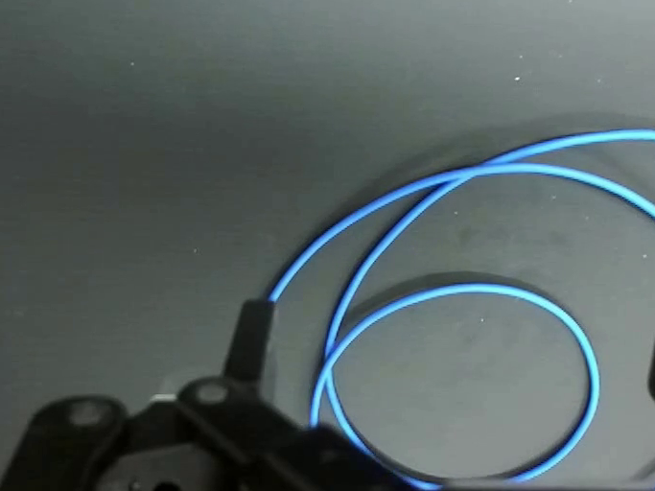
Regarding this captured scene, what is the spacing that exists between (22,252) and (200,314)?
0.427ft

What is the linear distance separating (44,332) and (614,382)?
43.1 cm

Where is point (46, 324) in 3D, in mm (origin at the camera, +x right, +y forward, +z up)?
(-207, 523, -59)

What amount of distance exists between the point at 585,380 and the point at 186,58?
1.215 ft

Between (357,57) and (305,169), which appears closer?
(357,57)

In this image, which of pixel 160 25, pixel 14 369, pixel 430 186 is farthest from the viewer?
pixel 14 369

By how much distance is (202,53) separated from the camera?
0.43 meters

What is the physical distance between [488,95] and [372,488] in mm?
385

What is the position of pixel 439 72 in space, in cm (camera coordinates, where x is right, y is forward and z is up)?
(6.9, 43.3, 10.7)

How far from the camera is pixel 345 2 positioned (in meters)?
0.42

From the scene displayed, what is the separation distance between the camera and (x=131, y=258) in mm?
496

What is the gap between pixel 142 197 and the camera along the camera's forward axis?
1.556 ft

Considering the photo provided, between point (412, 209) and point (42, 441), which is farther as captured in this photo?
point (412, 209)

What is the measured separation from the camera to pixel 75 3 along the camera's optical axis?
16.52 inches

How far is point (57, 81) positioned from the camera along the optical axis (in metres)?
0.44

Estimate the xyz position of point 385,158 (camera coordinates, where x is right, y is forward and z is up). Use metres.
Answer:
(0.038, 0.459, 0.057)

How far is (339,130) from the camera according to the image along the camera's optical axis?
45.1 centimetres

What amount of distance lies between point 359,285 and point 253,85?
156 mm

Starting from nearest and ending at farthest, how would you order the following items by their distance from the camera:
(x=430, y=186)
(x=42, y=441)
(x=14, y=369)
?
(x=42, y=441) < (x=430, y=186) < (x=14, y=369)

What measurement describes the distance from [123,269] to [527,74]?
0.30m

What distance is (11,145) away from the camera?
18.11 inches

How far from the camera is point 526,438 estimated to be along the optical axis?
1.842 ft
